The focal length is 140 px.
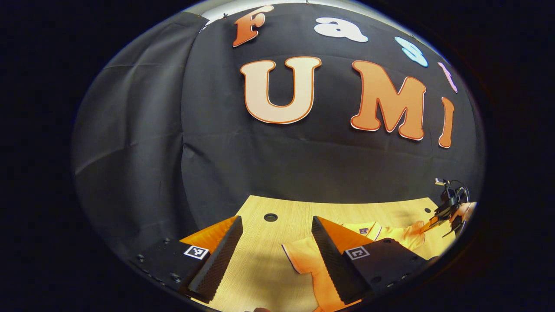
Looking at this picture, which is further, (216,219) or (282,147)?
(216,219)

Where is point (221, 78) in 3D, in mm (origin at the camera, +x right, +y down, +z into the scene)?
(-257, -420, 495)

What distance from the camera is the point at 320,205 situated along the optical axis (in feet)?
1.95

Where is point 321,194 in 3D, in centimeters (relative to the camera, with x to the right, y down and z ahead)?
(20.0, 18.5, 60.0)

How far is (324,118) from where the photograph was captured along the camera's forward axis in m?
0.47

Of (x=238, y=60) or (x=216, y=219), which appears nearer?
(x=238, y=60)

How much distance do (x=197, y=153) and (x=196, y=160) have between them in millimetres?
39

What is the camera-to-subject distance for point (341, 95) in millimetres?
407

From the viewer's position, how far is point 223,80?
1.645ft

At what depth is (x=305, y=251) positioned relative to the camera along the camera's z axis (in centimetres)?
34.4

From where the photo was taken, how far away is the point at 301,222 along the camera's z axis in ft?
1.61

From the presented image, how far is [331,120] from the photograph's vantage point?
0.46 m

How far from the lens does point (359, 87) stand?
1.207ft

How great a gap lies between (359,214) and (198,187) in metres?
0.76

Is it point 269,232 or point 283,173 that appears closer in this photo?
point 269,232

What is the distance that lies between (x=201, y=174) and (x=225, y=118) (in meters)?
0.32

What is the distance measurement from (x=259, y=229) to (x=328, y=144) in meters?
0.45

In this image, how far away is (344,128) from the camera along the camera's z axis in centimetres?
45.4

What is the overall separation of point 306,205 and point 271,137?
1.248 ft

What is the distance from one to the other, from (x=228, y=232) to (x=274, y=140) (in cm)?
48.2

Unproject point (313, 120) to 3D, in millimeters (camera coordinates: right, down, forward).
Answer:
(133, -164, 480)
